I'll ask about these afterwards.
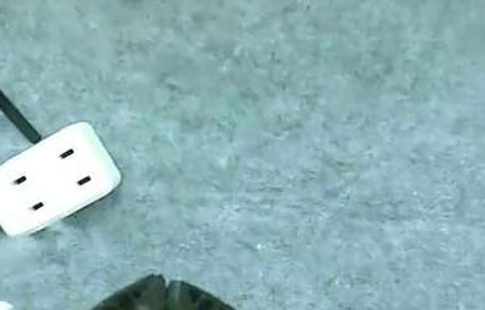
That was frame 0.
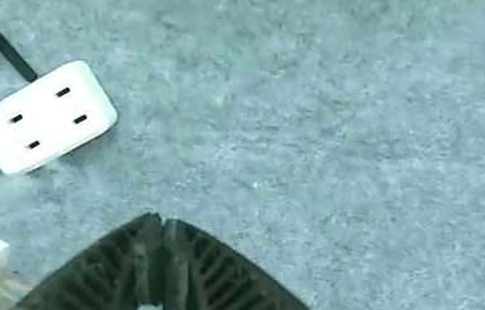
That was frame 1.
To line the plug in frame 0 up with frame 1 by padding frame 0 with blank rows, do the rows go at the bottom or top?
Bottom
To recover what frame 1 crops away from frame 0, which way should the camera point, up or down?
Up
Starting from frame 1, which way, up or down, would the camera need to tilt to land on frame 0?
Up
